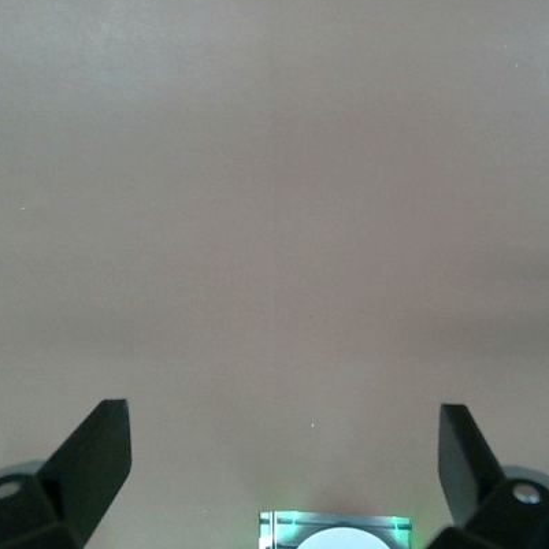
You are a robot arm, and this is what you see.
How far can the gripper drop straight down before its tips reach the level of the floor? 44.0 centimetres
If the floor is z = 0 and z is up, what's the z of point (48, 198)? 0.0 centimetres
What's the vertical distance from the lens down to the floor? 58.8 centimetres
